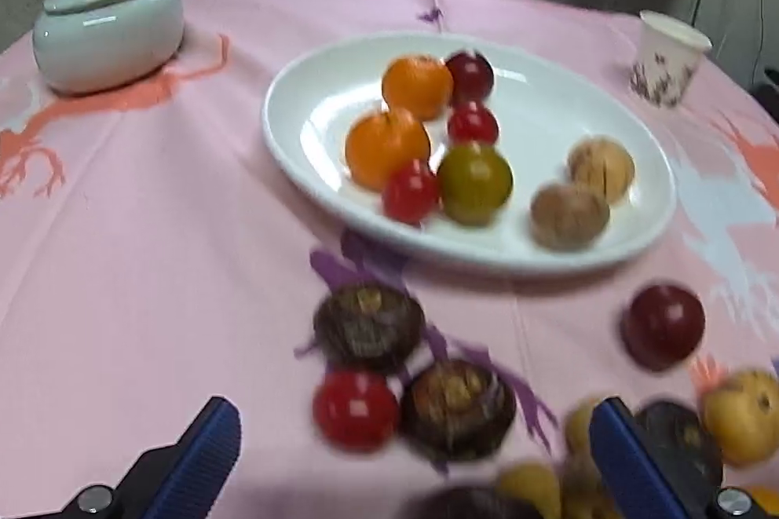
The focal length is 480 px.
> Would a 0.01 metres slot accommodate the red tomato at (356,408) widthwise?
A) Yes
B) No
B) No
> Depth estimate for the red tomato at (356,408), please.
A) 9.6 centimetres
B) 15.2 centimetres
B) 15.2 centimetres
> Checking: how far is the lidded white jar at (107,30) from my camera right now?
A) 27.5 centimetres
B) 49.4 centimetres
A) 27.5 centimetres
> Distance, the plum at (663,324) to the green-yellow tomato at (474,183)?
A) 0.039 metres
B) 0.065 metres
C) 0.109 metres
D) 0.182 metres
C) 0.109 metres
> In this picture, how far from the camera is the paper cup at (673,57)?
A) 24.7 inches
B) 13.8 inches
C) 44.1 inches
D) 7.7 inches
B) 13.8 inches
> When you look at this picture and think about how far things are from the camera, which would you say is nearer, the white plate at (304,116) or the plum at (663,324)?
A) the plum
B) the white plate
A) the plum
